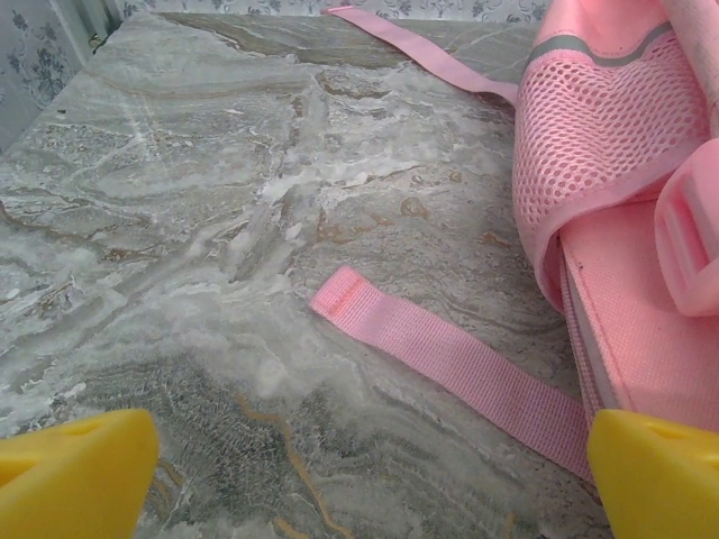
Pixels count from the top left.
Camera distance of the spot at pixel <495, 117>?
27.4 cm.

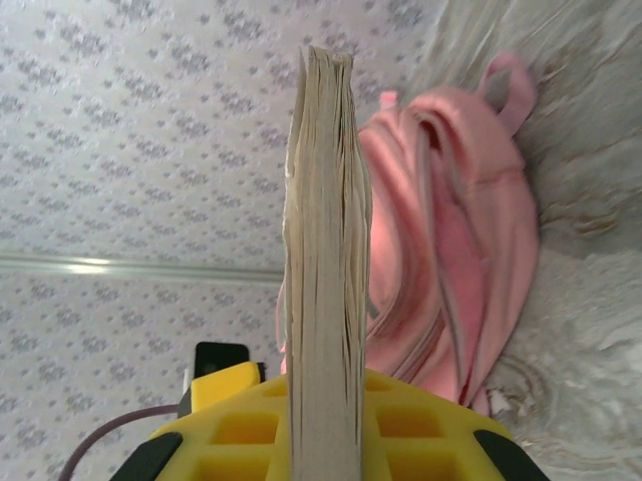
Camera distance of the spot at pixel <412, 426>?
6.8 cm.

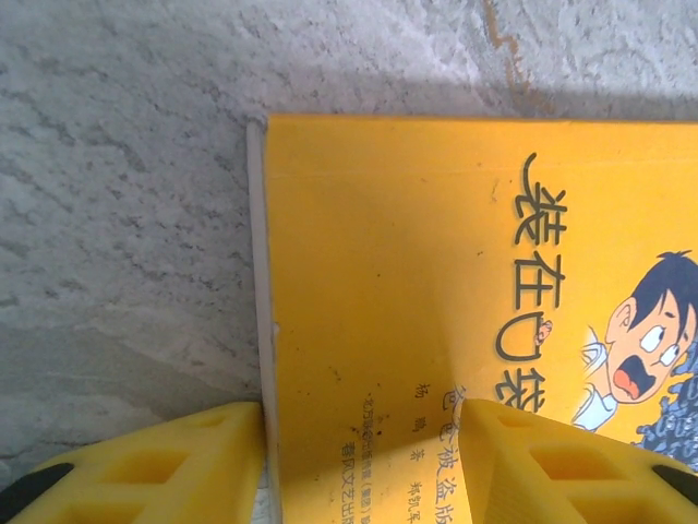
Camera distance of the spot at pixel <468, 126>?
7.7 cm.

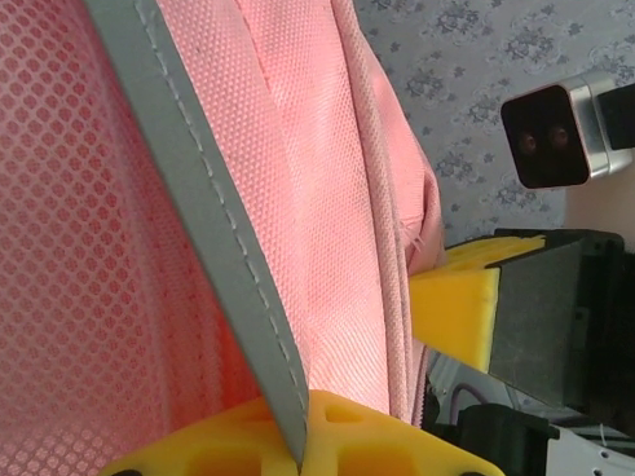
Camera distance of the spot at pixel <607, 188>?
20.4 cm.

